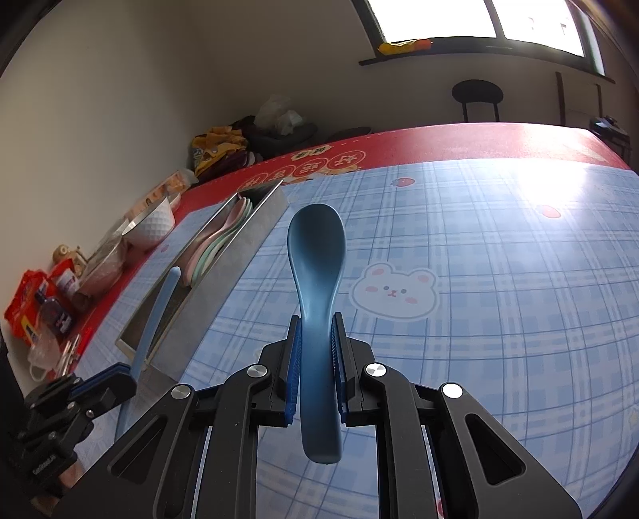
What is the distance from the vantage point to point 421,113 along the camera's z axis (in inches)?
36.42

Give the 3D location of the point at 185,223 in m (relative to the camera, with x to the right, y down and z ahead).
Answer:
(-0.295, -0.096, 0.502)

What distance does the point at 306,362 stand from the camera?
10.0cm

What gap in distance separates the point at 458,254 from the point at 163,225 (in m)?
0.557

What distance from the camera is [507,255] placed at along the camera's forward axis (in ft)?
0.494

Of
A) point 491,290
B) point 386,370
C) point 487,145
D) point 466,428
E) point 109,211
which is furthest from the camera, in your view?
point 109,211

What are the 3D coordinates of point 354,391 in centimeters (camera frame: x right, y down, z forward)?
(1.3, 4.0, 7.0)

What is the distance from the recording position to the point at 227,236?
12.02 inches

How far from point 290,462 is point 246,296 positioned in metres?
0.158

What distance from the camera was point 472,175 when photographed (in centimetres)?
24.2

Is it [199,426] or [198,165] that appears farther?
[198,165]

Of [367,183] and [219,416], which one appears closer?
[219,416]

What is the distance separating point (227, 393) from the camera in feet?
0.216

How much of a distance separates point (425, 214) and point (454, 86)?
1.035 meters

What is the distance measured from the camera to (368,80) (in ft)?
2.947

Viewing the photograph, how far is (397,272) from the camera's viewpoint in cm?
18.6

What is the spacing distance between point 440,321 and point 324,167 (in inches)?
13.65

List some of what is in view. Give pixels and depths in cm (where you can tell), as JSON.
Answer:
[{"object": "blue spoon", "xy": [316, 256], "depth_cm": 14.2}, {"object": "bottle", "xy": [44, 311]}, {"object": "blue checked mat", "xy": [499, 280], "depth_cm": 14.1}]
